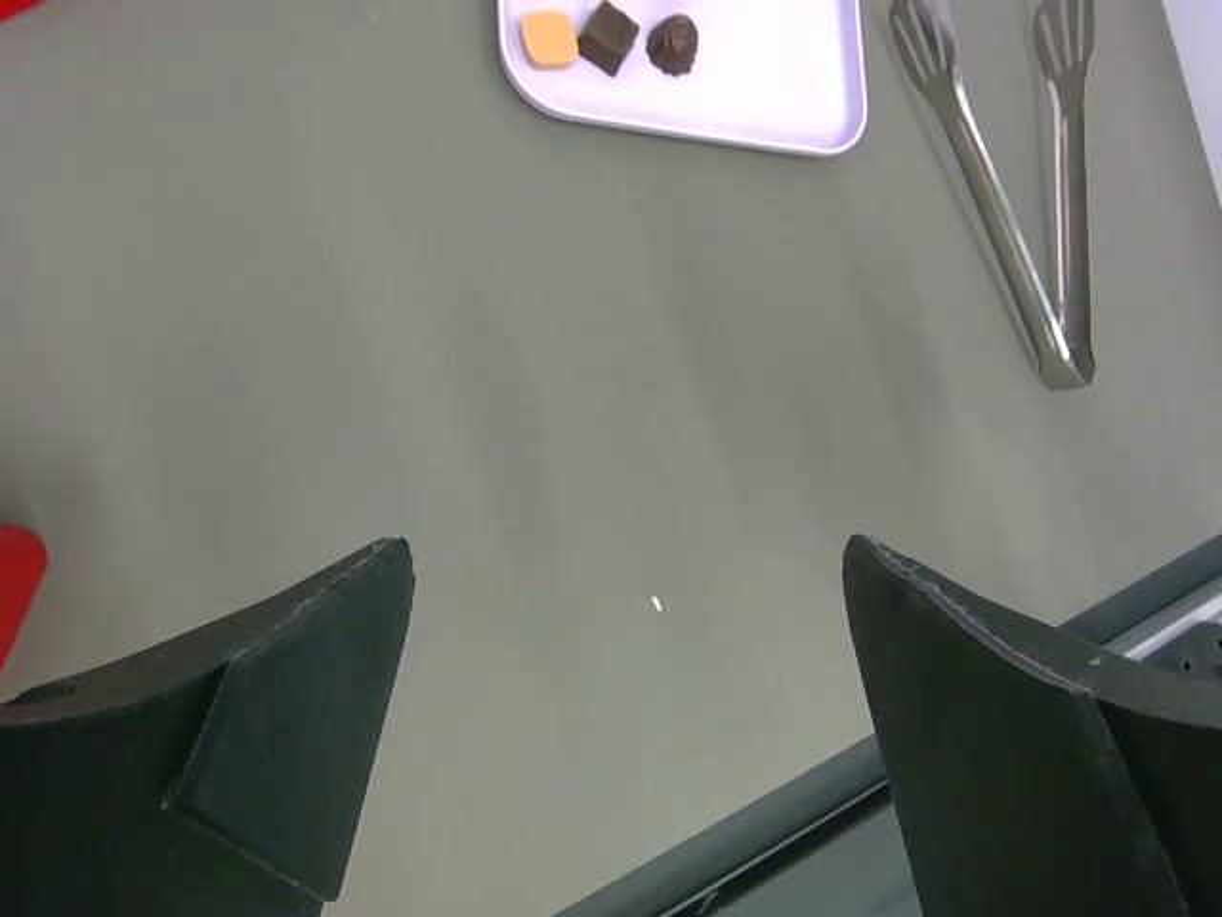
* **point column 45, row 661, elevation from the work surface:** 0 centimetres
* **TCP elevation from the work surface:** 21 centimetres
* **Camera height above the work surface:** 35 centimetres
